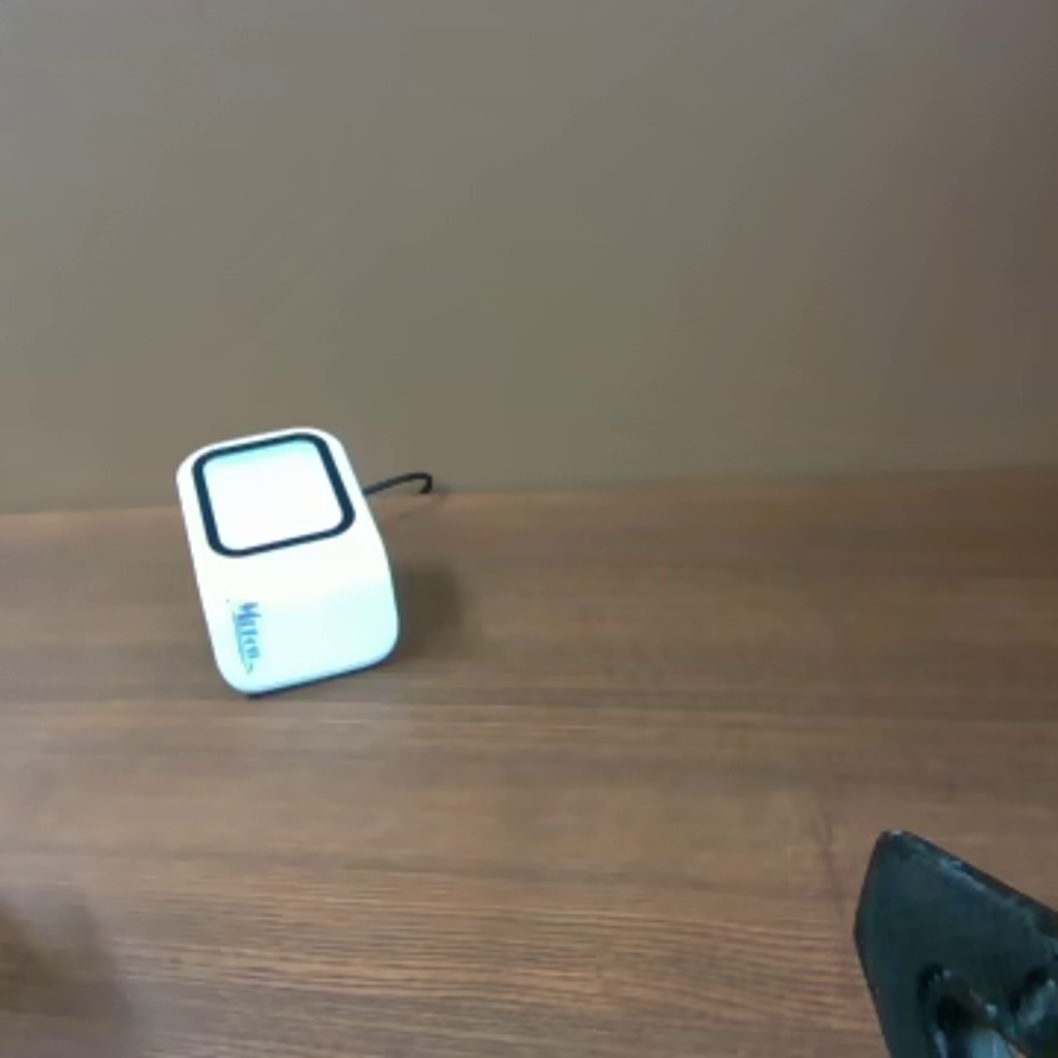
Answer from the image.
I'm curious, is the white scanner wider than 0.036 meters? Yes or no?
yes
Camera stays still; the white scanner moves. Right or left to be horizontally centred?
right
